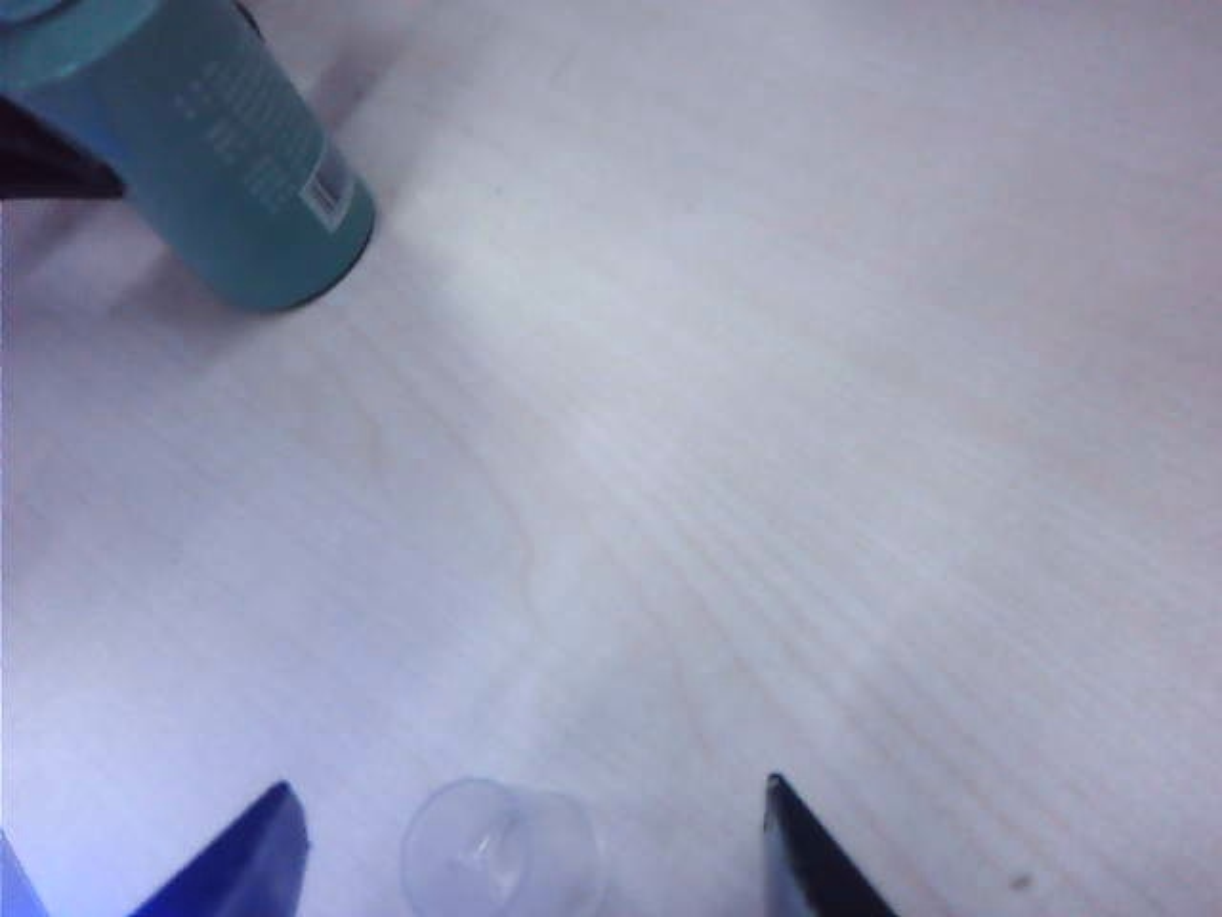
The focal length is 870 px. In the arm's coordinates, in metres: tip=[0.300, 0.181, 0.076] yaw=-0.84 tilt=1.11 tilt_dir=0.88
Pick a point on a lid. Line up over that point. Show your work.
Lid: pixel (499, 849)
Going straight down, the gripper lands at: (651, 850)
Offset right in the picture ≈ -0.026 m
Offset up in the picture ≈ 0.001 m
Picture right, in the arm's axes = (cos(yaw), sin(yaw)) = (cos(-0.84), sin(-0.84)) = (0.667, -0.745)
Picture up, in the arm's axes = (-sin(yaw), cos(yaw)) = (0.745, 0.667)
Move = offset right × picture right + offset up × picture up = -0.026 × (0.667, -0.745) + 0.001 × (0.745, 0.667) = (-0.017, 0.020) m
New position = tip + move = (0.300, 0.181) + (-0.017, 0.020) = (0.283, 0.201) m
Distance to move = √((-0.017)² + 0.020²) = 0.026 m
Already lined up (within 0.02 m)? 0.026 ≥ 0.02, so no
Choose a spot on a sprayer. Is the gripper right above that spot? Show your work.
Sprayer: pixel (231, 163)
Going straight down, the gripper lands at: (651, 850)
Offset right in the picture ≈ -0.076 m
Offset up in the picture ≈ 0.122 m
Picture right, in the arm's axes = (cos(yaw), sin(yaw)) = (cos(-0.84), sin(-0.84)) = (0.667, -0.745)
Picture up, in the arm's axes = (-sin(yaw), cos(yaw)) = (0.745, 0.667)
Move = offset right × picture right + offset up × picture up = -0.076 × (0.667, -0.745) + 0.122 × (0.745, 0.667) = (0.040, 0.138) m
New position = tip + move = (0.300, 0.181) + (0.040, 0.138) = (0.340, 0.319) m
Distance to move = √(0.040² + 0.138²) = 0.144 m
Lined up (within 0.02 m)? 0.144 ≥ 0.02, so no
